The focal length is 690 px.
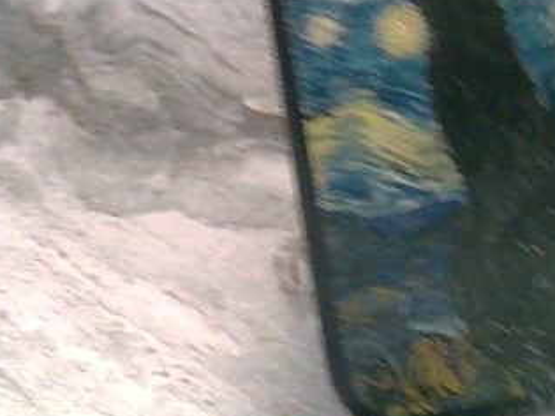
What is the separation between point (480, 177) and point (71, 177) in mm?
177

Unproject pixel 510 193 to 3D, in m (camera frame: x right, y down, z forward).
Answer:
(0.056, -0.004, 0.165)

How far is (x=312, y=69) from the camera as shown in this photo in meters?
0.18

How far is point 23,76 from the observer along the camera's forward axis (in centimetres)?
29.9

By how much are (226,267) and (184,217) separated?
0.03m

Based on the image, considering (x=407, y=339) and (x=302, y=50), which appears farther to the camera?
(x=302, y=50)

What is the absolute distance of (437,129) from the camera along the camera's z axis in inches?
6.76

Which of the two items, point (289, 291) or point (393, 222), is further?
point (289, 291)

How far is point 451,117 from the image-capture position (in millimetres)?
172

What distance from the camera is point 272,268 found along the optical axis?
25.9cm

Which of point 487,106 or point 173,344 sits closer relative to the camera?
point 487,106

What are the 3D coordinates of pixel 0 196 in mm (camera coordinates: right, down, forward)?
(-113, -5, 287)

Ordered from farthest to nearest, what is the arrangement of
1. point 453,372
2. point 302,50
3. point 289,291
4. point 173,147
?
point 173,147 → point 289,291 → point 302,50 → point 453,372

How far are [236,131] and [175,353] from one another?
0.09m

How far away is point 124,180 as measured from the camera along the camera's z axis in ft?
0.91

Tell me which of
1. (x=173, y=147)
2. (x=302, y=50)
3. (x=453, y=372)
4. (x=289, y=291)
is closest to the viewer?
(x=453, y=372)

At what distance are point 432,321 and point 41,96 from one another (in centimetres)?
20.5

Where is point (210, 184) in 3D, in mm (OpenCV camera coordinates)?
(-26, -9, 271)

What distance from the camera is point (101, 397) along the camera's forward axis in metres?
0.26

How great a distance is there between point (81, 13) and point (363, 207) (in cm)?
18.9

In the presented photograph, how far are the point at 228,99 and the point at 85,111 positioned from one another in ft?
0.20

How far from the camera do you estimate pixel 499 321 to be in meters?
0.16

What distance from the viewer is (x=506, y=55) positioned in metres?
0.17
